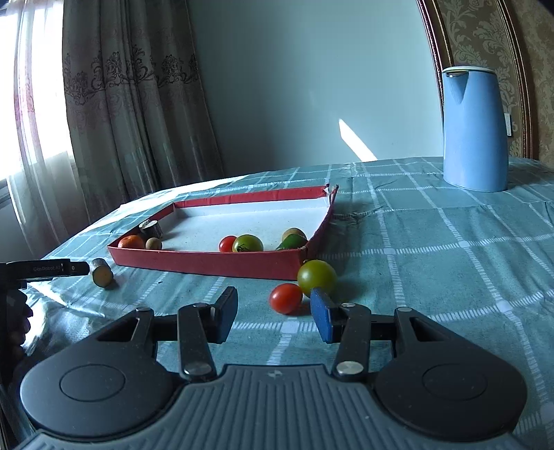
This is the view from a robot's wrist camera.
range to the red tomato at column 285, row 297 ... 202 mm.
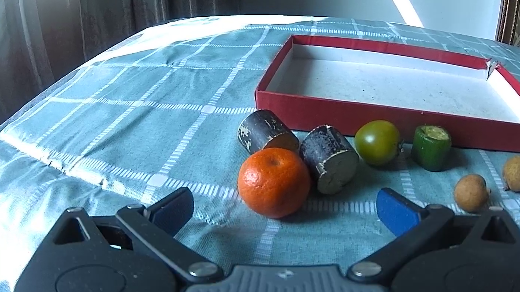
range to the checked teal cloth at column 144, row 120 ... 252 mm.
